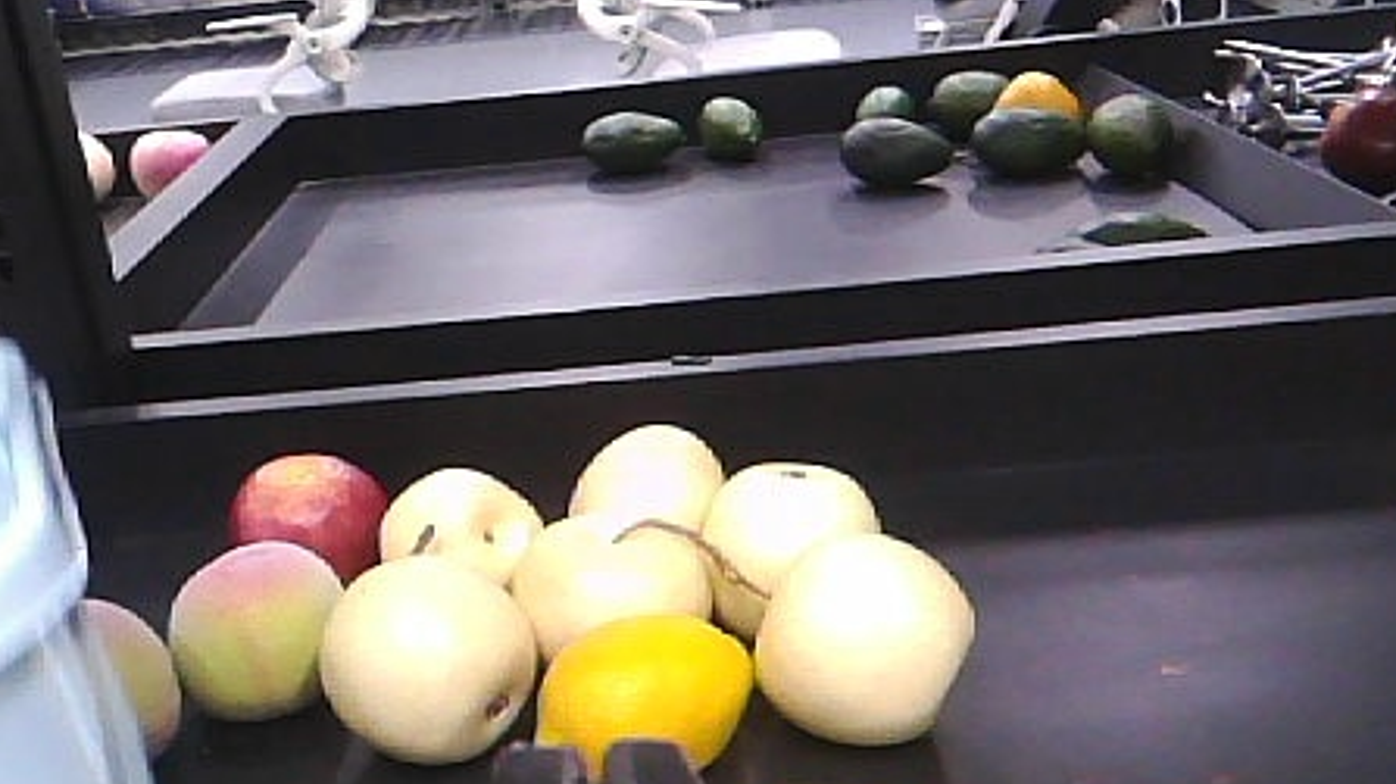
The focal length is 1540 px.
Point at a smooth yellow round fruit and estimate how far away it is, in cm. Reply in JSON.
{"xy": [644, 676], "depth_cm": 57.5}
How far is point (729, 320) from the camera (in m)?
0.912
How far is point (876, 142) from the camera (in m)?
1.347
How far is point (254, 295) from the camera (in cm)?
126.2
